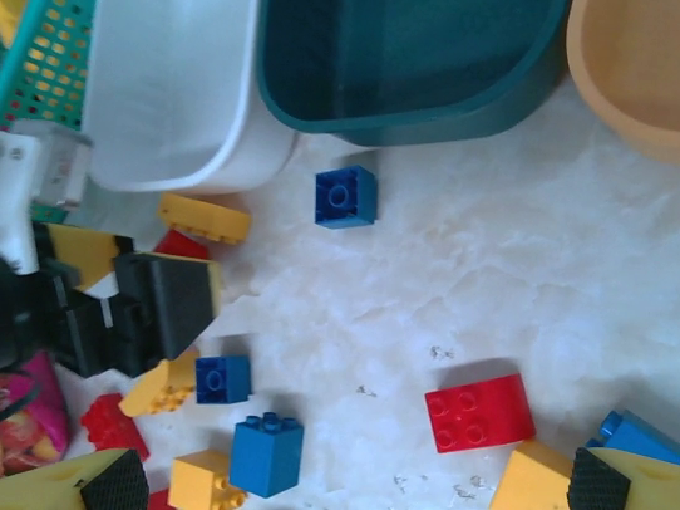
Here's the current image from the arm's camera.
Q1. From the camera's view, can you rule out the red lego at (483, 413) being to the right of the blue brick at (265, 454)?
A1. no

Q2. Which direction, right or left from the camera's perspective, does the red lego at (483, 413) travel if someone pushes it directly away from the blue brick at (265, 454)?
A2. right

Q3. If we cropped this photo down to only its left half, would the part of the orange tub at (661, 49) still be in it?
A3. no

